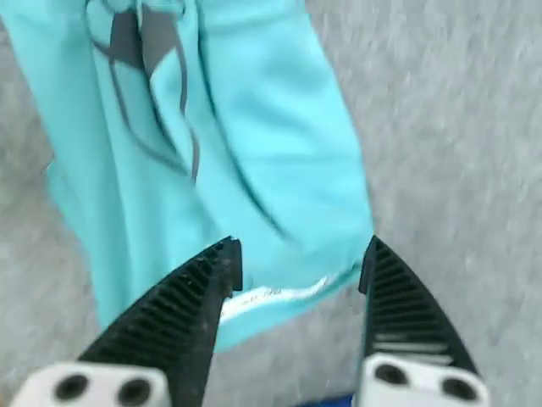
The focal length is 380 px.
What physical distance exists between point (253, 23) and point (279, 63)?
0.024 meters

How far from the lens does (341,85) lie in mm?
217

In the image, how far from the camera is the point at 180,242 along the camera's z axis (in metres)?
0.223

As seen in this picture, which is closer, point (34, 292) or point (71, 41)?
point (71, 41)

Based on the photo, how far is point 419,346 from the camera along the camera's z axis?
8.4 centimetres

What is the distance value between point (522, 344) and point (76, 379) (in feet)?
1.104

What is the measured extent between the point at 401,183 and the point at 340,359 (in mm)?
136

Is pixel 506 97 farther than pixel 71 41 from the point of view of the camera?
Yes

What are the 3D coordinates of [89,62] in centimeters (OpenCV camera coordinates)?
(-9.0, -6.9, 19.7)

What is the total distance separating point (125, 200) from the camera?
0.219 metres

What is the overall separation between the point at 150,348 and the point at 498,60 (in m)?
0.239

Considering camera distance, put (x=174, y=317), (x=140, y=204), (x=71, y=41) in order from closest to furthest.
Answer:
(x=174, y=317)
(x=71, y=41)
(x=140, y=204)

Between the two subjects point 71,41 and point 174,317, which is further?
point 71,41

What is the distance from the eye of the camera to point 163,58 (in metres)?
0.198

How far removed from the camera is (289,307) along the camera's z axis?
0.258 meters

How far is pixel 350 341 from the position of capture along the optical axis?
27.5cm

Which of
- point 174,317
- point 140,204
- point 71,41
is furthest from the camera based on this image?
point 140,204

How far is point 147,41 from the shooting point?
195mm

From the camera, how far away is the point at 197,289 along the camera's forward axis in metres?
0.107

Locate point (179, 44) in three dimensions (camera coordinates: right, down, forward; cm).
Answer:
(-4.4, -7.9, 19.7)

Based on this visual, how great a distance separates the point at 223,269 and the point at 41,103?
0.484ft

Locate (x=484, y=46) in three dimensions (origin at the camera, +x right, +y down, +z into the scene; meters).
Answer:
(0.124, -0.086, 0.219)

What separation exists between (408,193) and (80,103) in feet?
0.646
